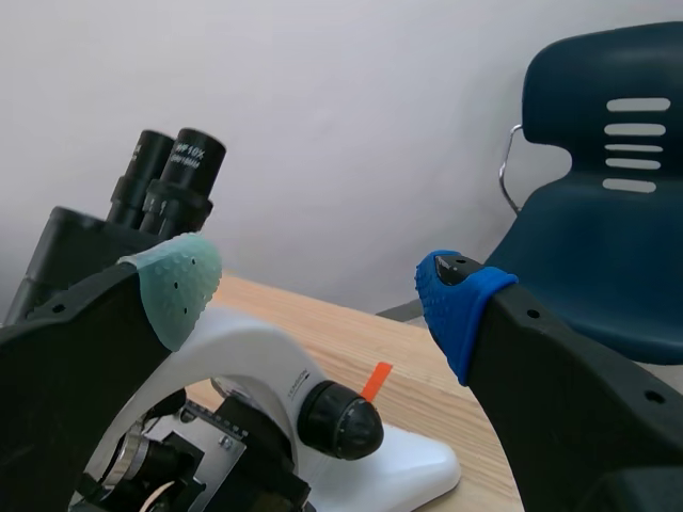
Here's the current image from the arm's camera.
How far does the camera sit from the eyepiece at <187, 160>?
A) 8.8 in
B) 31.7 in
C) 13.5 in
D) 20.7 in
A
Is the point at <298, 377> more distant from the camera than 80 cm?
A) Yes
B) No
B
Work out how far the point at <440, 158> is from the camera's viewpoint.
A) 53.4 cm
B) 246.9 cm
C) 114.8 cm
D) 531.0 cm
C
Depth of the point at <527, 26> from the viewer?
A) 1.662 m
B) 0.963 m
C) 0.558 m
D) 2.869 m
B
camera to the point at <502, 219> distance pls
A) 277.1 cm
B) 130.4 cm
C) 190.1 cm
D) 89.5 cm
B
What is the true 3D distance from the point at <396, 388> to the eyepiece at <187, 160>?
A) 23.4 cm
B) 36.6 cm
B
